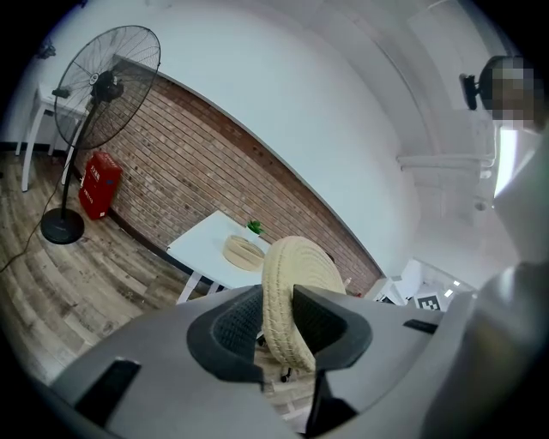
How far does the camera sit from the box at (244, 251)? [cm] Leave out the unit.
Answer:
53.5
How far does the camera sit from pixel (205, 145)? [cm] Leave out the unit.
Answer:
93.5
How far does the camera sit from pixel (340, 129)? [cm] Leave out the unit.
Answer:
106.3
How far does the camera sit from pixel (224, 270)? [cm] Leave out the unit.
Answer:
45.9
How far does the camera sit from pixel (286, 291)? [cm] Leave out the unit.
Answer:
11.0
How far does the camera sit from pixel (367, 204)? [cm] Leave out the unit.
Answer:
138.0
